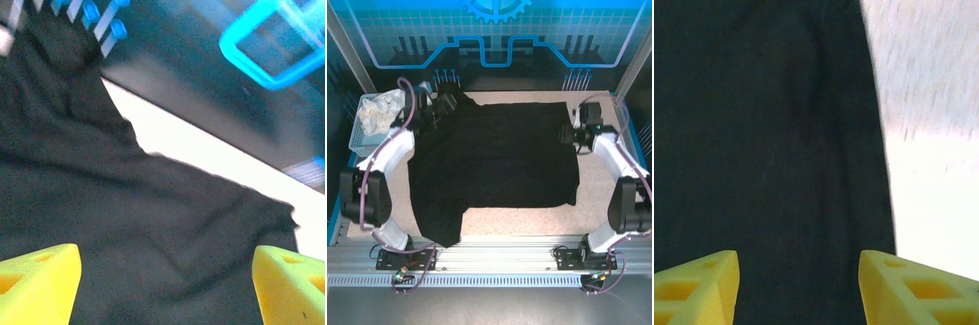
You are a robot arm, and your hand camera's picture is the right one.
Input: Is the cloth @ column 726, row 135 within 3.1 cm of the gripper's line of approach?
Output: nope
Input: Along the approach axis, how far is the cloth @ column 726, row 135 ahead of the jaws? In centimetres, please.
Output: roughly 17.4 cm
